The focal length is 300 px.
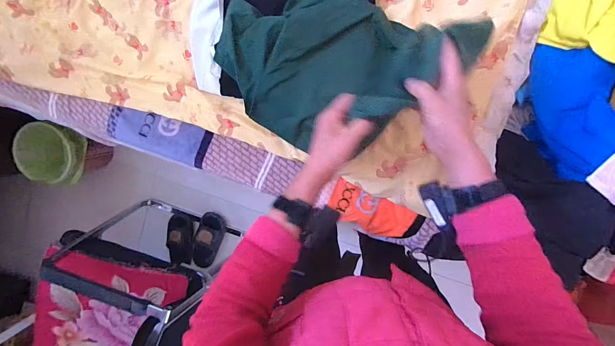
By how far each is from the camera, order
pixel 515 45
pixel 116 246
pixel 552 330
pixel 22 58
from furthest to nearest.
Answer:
pixel 116 246, pixel 22 58, pixel 515 45, pixel 552 330

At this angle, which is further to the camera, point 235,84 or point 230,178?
point 230,178

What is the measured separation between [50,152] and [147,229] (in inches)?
19.79

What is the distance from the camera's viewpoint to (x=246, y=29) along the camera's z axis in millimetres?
649

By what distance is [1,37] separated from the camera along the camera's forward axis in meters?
0.79

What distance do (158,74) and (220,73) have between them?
0.717ft

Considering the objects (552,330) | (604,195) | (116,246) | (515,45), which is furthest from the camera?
(116,246)

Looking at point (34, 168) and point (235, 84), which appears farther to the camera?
point (34, 168)

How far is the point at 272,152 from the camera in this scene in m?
0.80

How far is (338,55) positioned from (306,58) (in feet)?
0.23

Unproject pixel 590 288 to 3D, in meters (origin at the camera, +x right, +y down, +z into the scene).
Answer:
(1.115, 0.458, 1.199)

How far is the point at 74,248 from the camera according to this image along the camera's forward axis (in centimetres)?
95.7

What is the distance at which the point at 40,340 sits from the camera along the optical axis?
104.4 centimetres

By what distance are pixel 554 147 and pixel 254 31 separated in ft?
2.23

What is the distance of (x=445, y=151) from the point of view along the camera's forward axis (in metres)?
0.40

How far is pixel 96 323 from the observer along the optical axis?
1.06 meters

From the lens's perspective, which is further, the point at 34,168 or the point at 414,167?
the point at 34,168

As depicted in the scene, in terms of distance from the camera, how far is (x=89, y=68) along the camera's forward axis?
811mm

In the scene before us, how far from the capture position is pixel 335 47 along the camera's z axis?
2.130 feet

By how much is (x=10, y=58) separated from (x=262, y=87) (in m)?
0.70

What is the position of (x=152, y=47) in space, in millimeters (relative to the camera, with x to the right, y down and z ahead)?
(-396, -322, 777)

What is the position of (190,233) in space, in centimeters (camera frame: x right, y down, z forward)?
(-54.7, 28.3, 142.7)

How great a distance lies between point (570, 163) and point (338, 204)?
0.50m
